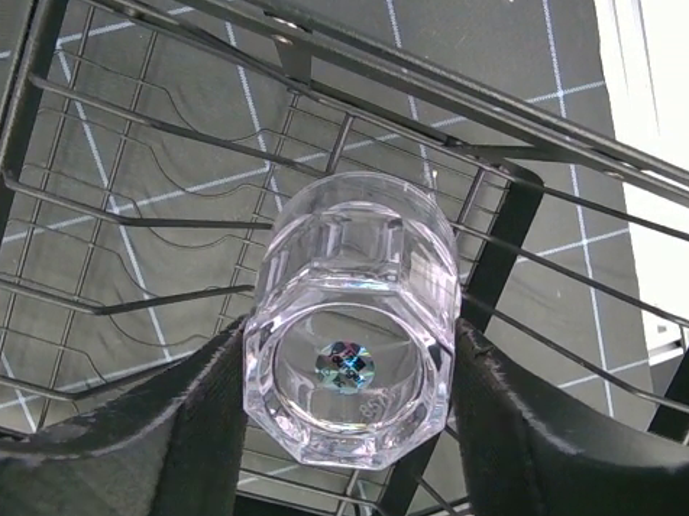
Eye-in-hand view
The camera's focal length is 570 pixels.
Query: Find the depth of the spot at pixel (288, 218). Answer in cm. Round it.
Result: about 16 cm
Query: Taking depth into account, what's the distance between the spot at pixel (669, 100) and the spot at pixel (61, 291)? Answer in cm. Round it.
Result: about 44 cm
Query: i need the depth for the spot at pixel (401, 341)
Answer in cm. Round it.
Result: about 13 cm
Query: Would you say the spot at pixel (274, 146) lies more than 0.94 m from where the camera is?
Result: no
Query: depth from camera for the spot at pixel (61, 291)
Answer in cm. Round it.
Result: about 38 cm
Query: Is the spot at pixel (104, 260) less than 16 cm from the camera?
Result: no
